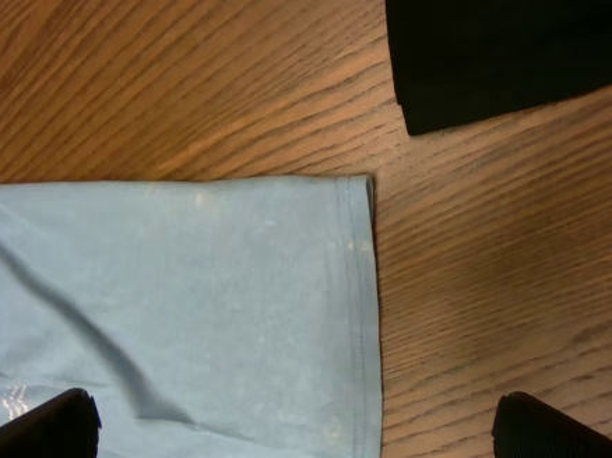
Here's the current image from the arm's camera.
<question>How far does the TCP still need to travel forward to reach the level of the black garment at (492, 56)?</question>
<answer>14 cm.</answer>
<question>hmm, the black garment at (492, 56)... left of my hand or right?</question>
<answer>Right.</answer>
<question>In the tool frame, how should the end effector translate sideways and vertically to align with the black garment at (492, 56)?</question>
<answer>8 cm to the right, 7 cm up.</answer>
